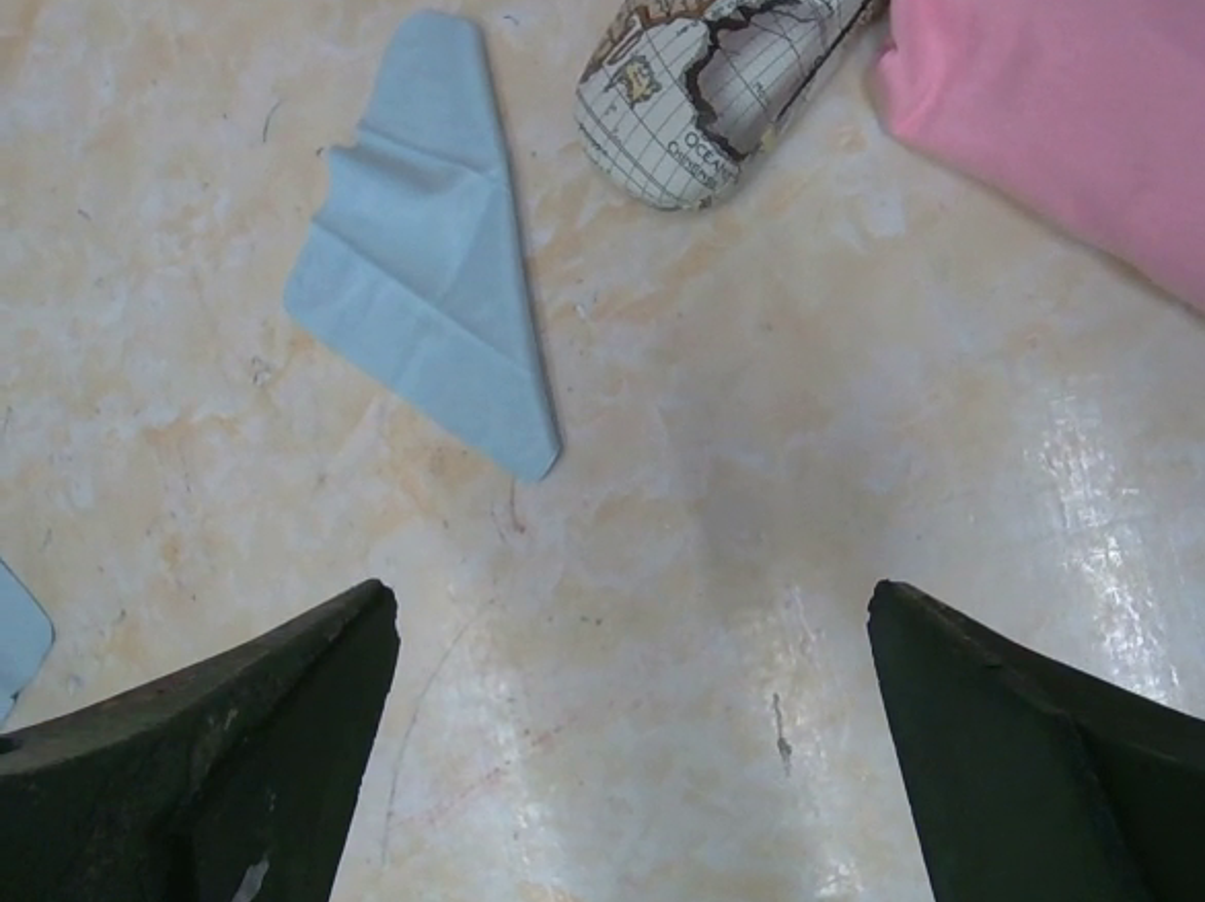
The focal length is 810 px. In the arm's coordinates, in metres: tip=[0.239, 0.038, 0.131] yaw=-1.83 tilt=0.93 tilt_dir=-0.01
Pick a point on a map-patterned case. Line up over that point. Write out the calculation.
Map-patterned case: pixel (710, 79)
Going straight down, the gripper lands at: (756, 552)
Gap right in the picture: about -0.006 m
Gap up in the picture: about 0.136 m
Picture right, in the arm's axes = (cos(yaw), sin(yaw)) = (cos(-1.83), sin(-1.83)) = (-0.256, -0.967)
Picture up, in the arm's axes = (-sin(yaw), cos(yaw)) = (0.967, -0.256)
Move = gap right * picture right + gap up * picture up = -0.006 * (-0.256, -0.967) + 0.136 * (0.967, -0.256) = (0.133, -0.029) m
New position = tip + move = (0.239, 0.038) + (0.133, -0.029) = (0.372, 0.009) m
Distance to move = sqrt(0.133^2 + (-0.029)^2) = 0.136 m
Already lined up (within 0.02 m)? 0.136 >= 0.02, so no
